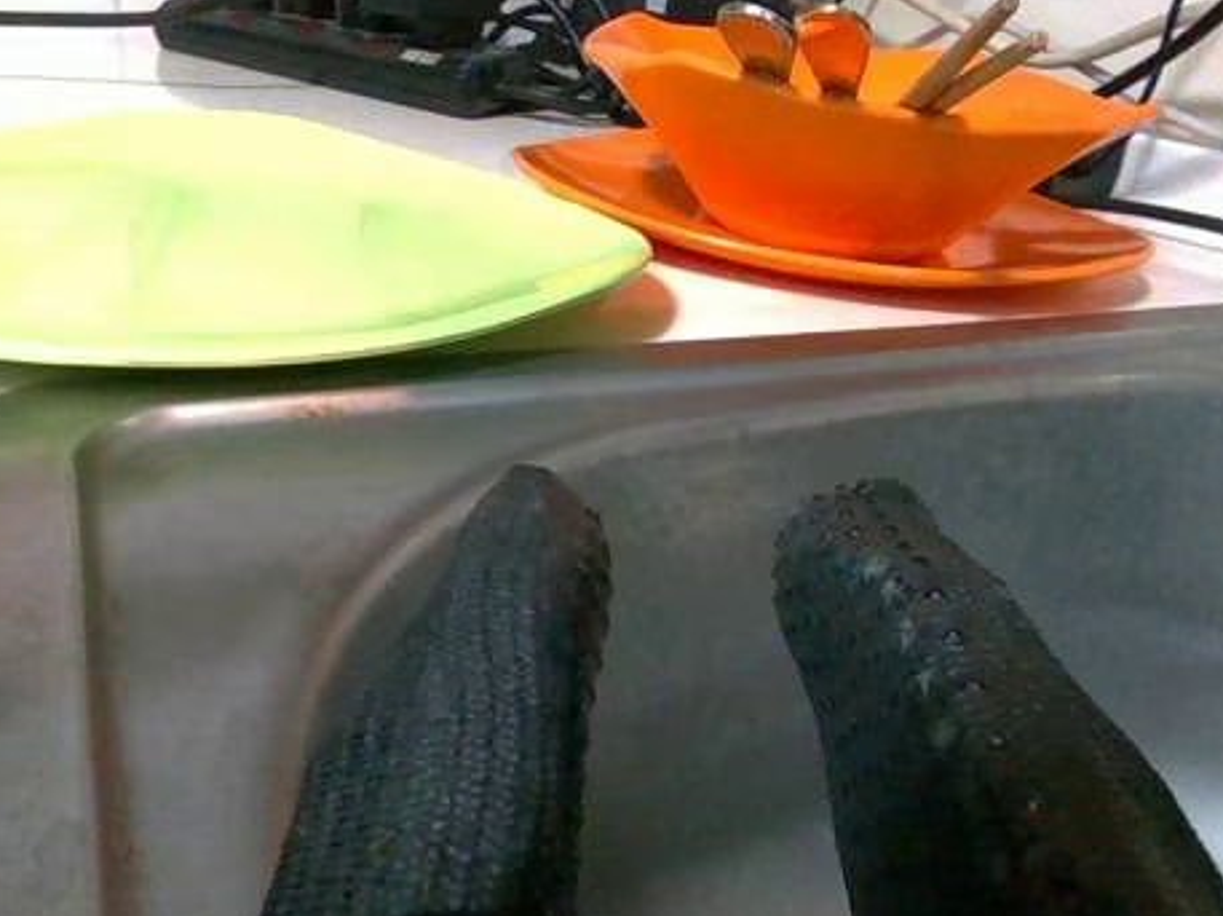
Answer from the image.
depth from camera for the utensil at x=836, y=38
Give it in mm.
289 millimeters
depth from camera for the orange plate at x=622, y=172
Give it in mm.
417 millimeters
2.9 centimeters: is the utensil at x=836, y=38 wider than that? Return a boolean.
false
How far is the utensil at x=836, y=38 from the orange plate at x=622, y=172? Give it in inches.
5.5 inches
